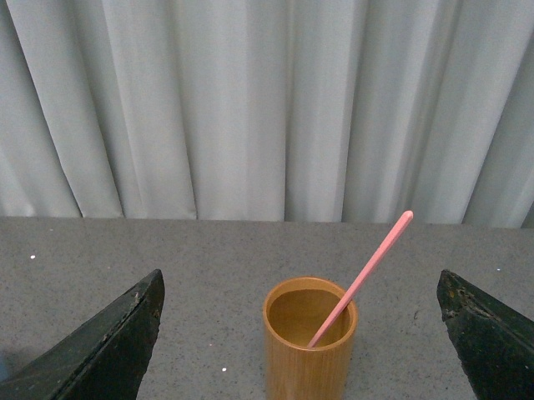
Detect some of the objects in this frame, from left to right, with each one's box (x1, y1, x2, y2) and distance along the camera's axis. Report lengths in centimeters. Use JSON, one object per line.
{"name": "gray curtain", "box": [0, 0, 534, 228], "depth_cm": 56.8}
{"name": "brown cup", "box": [263, 277, 358, 400], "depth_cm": 33.2}

